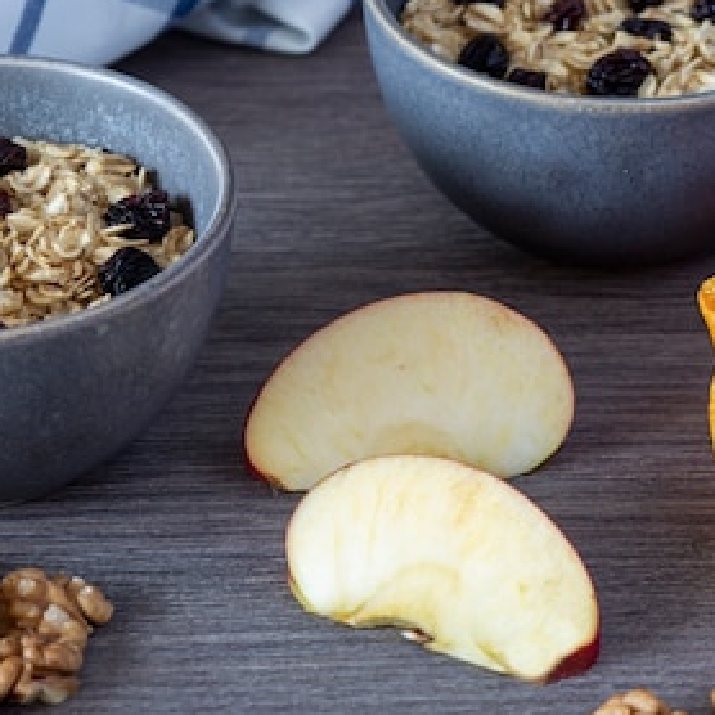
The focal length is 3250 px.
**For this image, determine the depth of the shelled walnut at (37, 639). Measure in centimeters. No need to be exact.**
65

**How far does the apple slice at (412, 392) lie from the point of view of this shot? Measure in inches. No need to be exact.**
28

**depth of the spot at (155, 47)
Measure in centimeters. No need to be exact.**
88

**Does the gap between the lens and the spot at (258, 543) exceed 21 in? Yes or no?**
yes

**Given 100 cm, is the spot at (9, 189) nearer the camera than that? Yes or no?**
yes

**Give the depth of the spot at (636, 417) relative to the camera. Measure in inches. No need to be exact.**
29

